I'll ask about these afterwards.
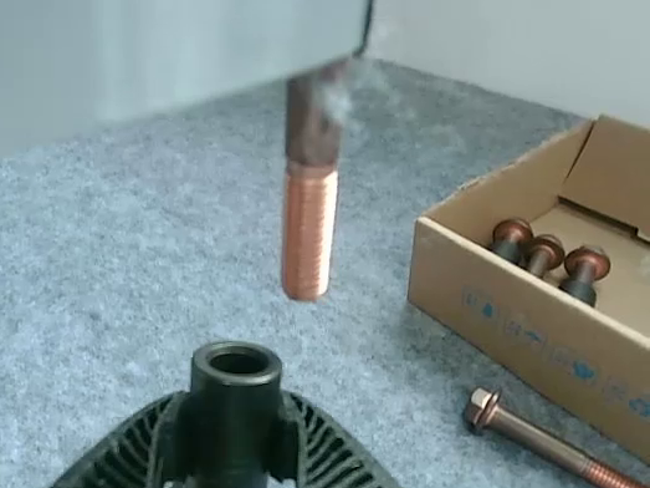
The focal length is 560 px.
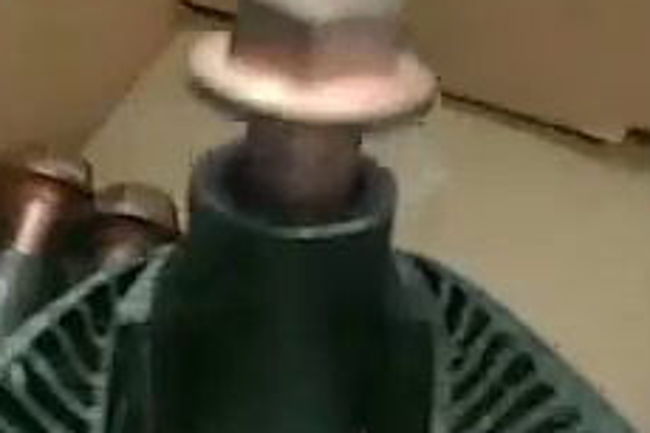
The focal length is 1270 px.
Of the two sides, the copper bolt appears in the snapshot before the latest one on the right.
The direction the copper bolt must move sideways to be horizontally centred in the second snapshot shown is right.
